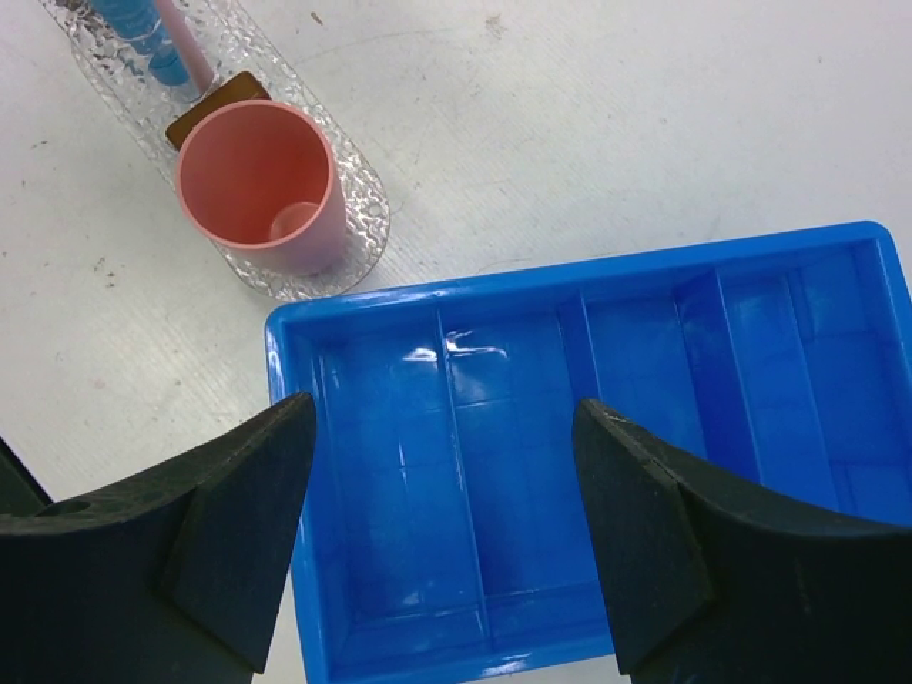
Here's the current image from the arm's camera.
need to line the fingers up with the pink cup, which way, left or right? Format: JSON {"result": "left"}
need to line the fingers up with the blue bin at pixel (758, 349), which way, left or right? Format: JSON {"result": "right"}
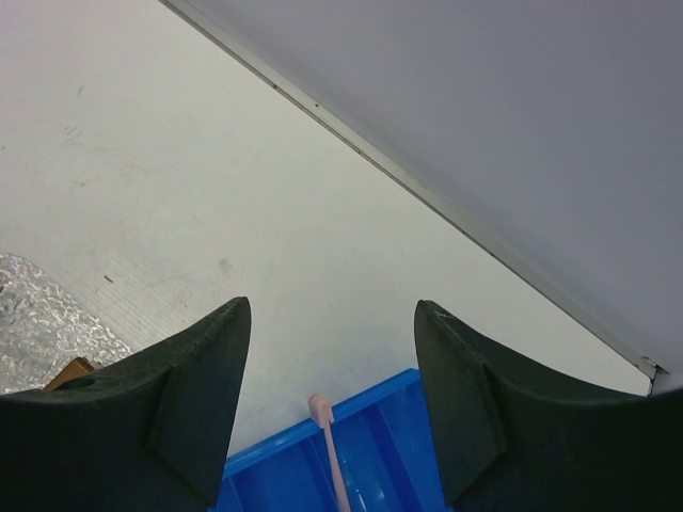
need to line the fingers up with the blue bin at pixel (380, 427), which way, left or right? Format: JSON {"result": "right"}
